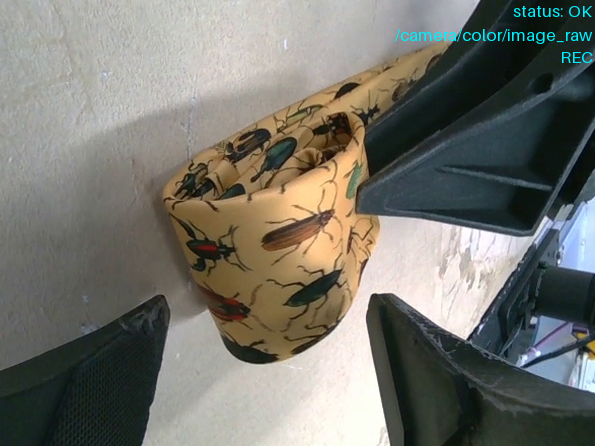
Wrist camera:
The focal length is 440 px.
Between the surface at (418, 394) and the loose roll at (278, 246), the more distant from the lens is the loose roll at (278, 246).
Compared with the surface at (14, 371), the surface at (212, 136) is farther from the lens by 8 cm.
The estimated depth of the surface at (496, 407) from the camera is 6 cm.
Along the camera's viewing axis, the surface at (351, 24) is 22 cm out.
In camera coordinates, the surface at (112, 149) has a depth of 14 cm.
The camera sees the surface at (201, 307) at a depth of 18 cm.
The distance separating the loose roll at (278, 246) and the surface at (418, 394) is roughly 6 cm.
